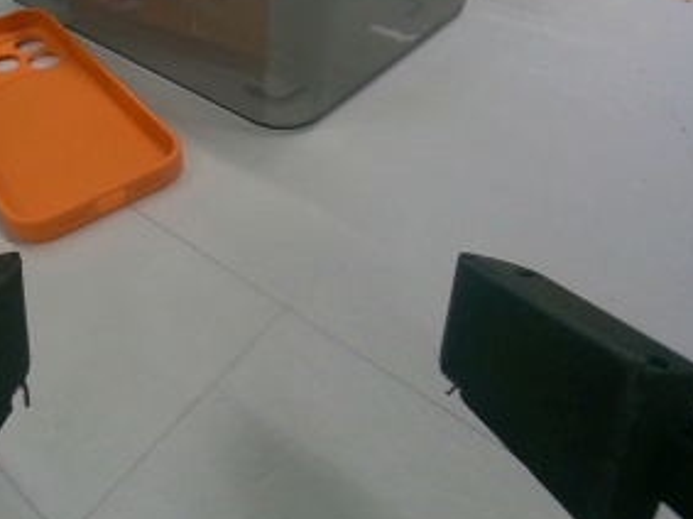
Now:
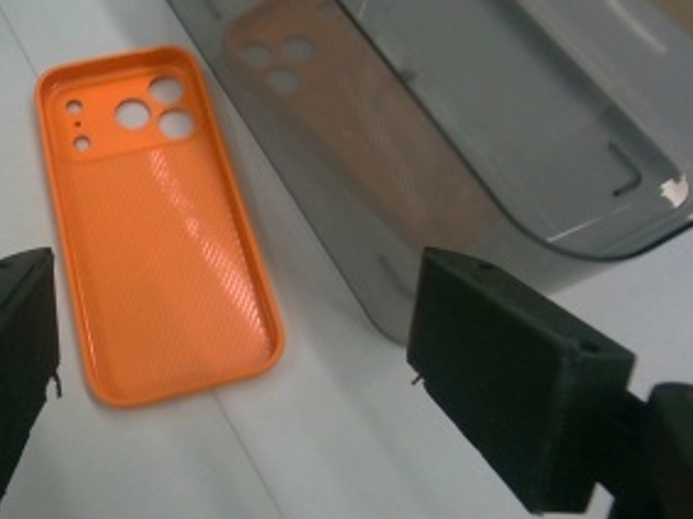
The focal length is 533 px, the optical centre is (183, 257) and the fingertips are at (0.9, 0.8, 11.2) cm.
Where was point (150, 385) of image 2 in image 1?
[59, 203]
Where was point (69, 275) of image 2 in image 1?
out of view
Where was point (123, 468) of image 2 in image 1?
[59, 282]
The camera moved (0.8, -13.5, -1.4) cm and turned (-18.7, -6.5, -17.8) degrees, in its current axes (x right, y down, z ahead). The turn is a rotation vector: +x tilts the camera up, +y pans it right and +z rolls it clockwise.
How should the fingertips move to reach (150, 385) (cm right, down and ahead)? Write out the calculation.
Match in image 1: (59, 203)
Lens distortion: small
With the camera's turn undone = (59, 203) rotated by (18.7, 6.5, 17.8) degrees = (164, -11)
Shift in y = -11 - 385 = -396 px
Pixels from centre = -11 - 257 = -268 px
Depth = (focal length * move down - pixels from centre * move ahead) / shift = (533 * (-13.5) - (-268) * (-1.4)) / (-396) = (-7195.5 - 375.2) / (-396) = -7570.7 / (-396) = 19.1 cm
Right of the camera = (x - centre x) * depth / focal length = (150 - 183) * 19.1 / 533 = -1.2 cm
Down from the camera = (y - centre y) * depth / focal length = (385 - 257) * 19.1 / 533 = 4.6 cm
Offset = (right, down, depth) - fingertips = (-1.2, 4.6, 19.1) - (0.9, 0.8, 11.2) = (-2.1, 3.8, 7.9) cm
Between the fingers? no
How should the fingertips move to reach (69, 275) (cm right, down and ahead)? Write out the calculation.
Match in image 1: out of view, so can't triangulate
Depth by eye ~ 20.8 cm
Right of the camera = (x - centre x) * depth / focal length = (69 - 183) * 20.8 / 533 = -4.4 cm
Down from the camera = (y - centre y) * depth / focal length = (275 - 257) * 20.8 / 533 = 0.7 cm
Offset = (right, down, depth) - fingertips = (-4.4, 0.7, 20.8) - (0.9, 0.8, 11.2) = (-5.3, -0.1, 9.6) cm
Between the fingers? no
